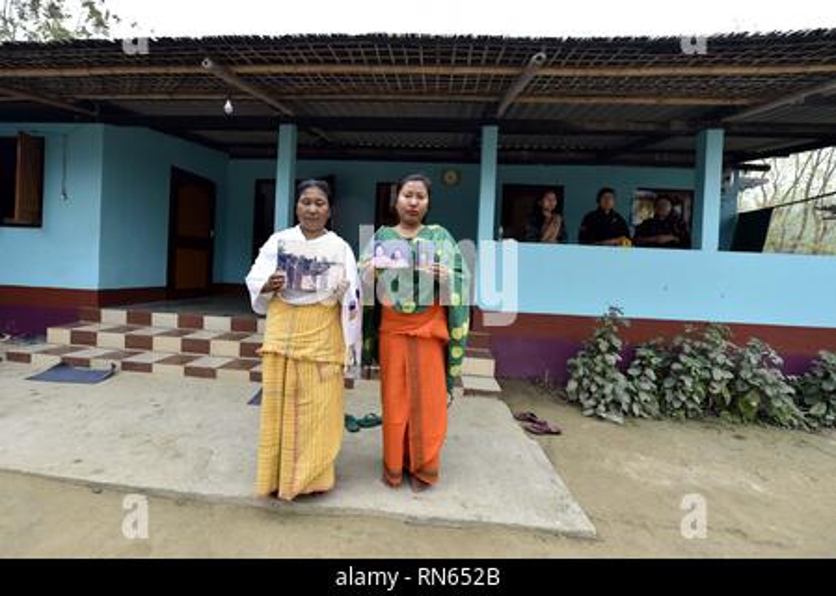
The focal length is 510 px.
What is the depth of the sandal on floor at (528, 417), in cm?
405.5
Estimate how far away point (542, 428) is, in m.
3.85
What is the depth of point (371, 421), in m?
3.48
